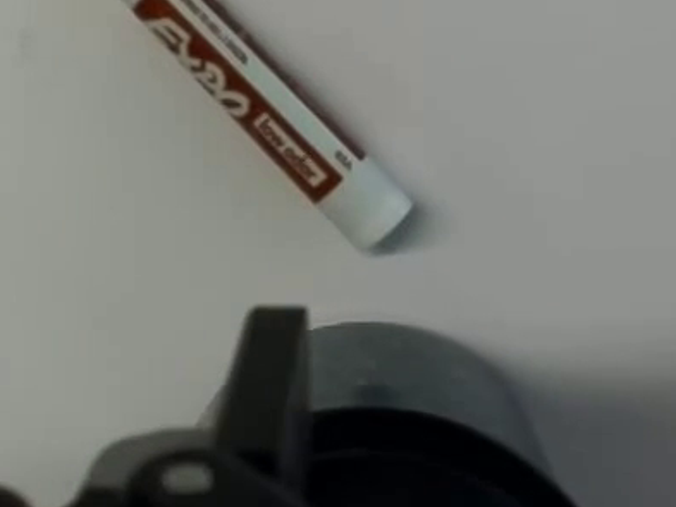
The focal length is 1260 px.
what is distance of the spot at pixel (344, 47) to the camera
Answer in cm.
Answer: 31.4 cm.
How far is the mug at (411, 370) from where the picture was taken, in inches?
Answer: 10.9 in.
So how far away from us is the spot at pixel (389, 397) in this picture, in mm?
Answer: 246 mm.
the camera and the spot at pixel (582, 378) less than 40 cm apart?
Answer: Yes.
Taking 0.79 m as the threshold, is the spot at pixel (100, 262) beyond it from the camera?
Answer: No.
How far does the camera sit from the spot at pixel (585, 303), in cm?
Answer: 32.7 cm.
